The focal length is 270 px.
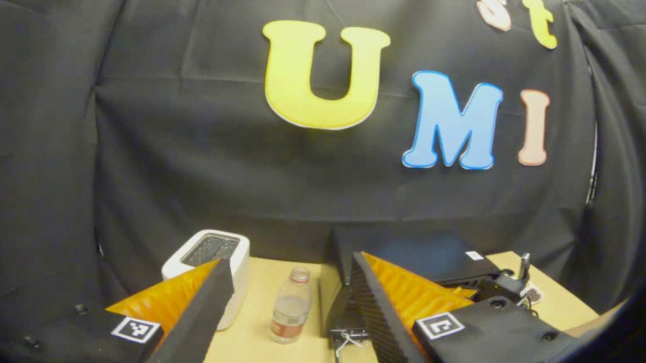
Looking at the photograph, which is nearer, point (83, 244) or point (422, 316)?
point (422, 316)

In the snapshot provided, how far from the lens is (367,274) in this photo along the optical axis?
0.13 m

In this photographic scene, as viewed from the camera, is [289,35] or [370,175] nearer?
[289,35]

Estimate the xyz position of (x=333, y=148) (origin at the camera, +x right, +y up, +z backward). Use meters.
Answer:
(0.030, 0.099, -0.707)

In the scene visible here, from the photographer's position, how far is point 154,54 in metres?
0.57

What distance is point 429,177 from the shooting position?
30.28 inches

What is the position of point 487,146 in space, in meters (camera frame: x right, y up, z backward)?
(0.548, 0.104, -0.763)

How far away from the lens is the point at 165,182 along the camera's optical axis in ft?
2.30

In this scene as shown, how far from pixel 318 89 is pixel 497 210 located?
31.49 inches

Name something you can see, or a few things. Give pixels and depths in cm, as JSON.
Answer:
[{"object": "small plastic bottle", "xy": [291, 316], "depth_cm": 41.7}, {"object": "white toaster", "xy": [209, 252], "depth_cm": 51.7}, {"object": "oven", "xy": [419, 253], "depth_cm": 54.7}]

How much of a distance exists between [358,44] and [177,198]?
2.393 feet

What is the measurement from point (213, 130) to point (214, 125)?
16 mm

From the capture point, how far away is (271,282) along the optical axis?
67.8cm

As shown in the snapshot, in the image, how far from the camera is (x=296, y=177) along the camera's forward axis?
0.73 meters

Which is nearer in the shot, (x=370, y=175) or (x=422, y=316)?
(x=422, y=316)

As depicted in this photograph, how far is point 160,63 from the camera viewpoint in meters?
0.58

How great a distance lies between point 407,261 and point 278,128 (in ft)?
1.56

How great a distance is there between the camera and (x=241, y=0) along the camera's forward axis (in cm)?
56.4
